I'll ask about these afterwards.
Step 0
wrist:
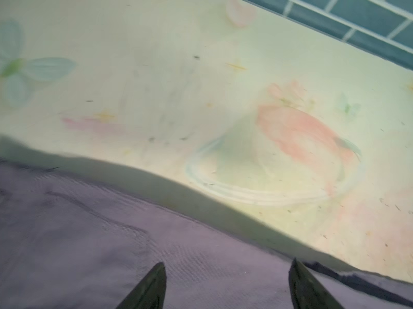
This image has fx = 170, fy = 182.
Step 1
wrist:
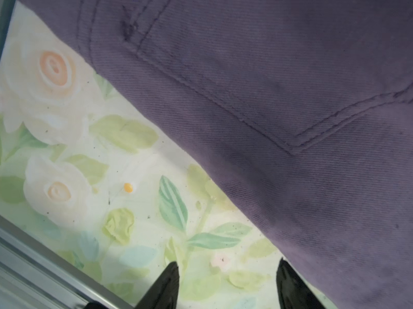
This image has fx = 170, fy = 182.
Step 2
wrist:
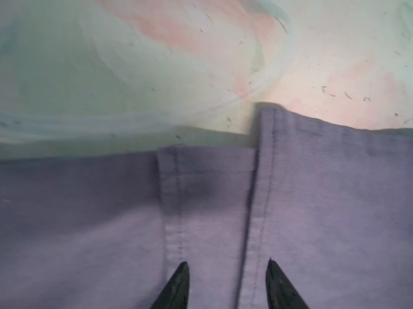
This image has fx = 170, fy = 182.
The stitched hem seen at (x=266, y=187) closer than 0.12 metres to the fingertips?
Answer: Yes.
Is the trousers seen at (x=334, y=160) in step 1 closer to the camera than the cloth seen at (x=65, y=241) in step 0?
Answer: Yes.
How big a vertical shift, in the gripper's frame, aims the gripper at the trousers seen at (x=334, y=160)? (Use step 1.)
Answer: Up 0.046 metres.
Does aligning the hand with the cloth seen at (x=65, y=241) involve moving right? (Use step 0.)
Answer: No.
